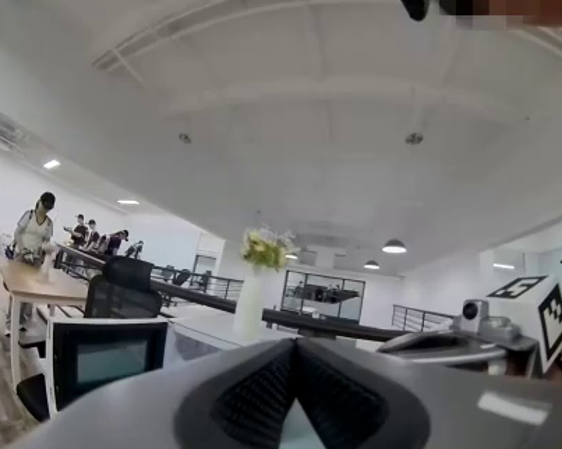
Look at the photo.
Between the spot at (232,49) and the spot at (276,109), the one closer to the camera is the spot at (232,49).
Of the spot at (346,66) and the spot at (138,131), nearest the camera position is the spot at (346,66).
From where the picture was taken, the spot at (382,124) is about 2.59 m away.
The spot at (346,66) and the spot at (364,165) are 1.64 m apart.
